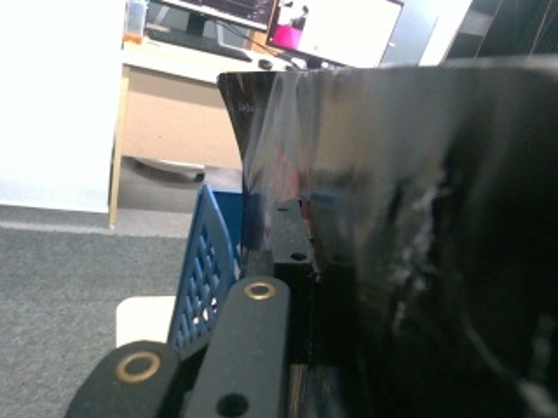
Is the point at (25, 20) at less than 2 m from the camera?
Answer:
yes
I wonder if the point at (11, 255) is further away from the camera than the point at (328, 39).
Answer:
no
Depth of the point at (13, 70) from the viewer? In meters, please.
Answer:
about 1.20 m
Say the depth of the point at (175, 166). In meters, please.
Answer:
about 2.07 m
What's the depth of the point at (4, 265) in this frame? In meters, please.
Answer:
about 1.27 m
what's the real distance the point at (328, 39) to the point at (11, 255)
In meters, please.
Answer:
about 1.65 m
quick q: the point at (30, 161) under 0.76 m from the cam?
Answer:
no
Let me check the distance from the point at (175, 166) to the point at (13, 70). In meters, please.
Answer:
about 0.95 m
